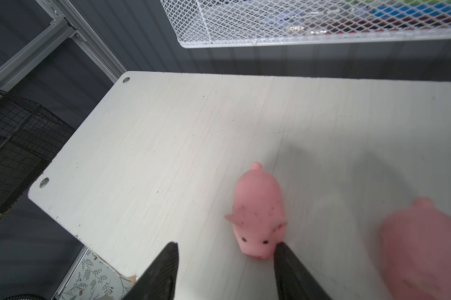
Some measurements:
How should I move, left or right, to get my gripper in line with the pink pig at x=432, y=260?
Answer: right
